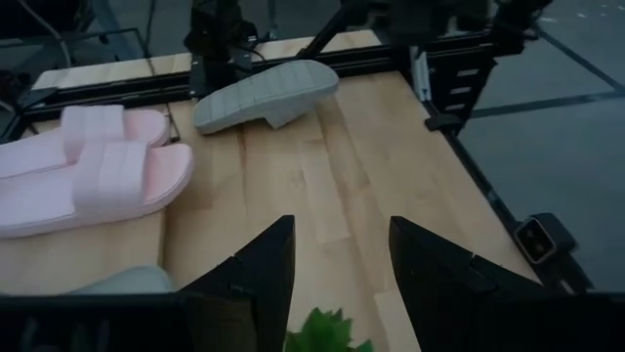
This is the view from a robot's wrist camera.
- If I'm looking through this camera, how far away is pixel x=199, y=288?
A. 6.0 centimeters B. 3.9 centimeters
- A
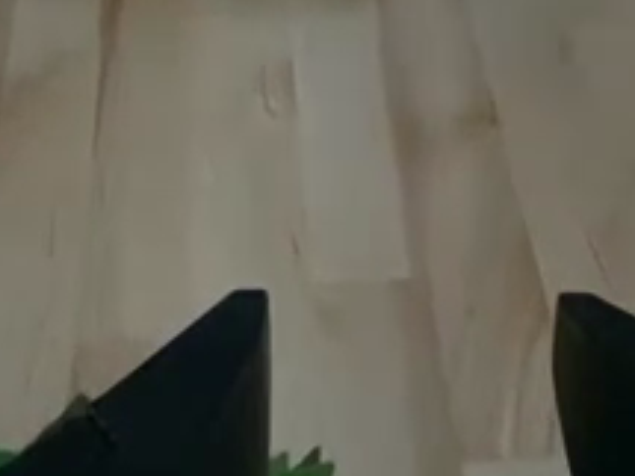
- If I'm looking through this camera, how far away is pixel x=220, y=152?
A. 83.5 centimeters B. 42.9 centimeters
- B
